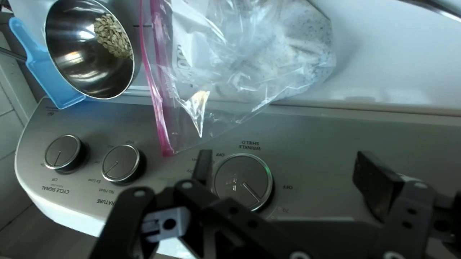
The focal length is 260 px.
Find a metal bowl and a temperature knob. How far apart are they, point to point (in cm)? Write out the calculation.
Metal bowl: pixel (98, 73), depth: about 34.6 cm
Temperature knob: pixel (242, 182), depth: about 27.8 cm
Gap across the image: about 22.7 cm
Depth gap = 34.6 - 27.8 = 6.8 cm
Straight-line distance = sqrt(gap across the image^2 + depth gap^2) = sqrt(22.7^2 + 6.8^2) = 23.7 cm
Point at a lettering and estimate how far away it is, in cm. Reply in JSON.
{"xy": [103, 201], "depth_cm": 31.8}
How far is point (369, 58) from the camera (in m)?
0.31
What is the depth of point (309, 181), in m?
0.29
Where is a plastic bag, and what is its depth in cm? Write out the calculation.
Pixel: (237, 53)
Opposite edges: (147, 78), (334, 56)
Size in the image = sqrt((334 - 147)^2 + (78 - 56)^2) = 188 px
Real size: about 21.3 cm
Distance from the camera = focal length * real size / size in the image = 260 * 21.3 / 188 = 29.5 cm
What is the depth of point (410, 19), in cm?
27.7
